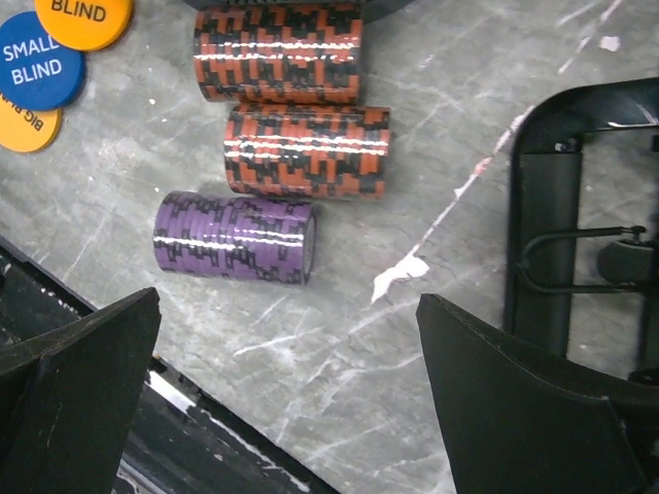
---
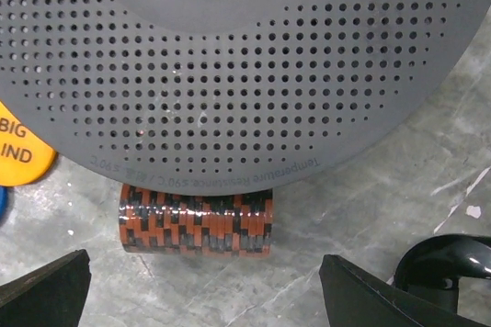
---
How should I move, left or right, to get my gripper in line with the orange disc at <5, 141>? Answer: left
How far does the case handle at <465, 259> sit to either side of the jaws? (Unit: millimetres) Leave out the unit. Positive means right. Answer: 115
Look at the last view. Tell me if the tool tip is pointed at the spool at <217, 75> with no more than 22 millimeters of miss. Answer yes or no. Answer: No.
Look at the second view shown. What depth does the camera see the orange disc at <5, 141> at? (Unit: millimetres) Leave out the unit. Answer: 207
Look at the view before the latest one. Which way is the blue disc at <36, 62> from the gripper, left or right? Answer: left
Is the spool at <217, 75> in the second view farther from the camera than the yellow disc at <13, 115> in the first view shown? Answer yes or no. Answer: No.
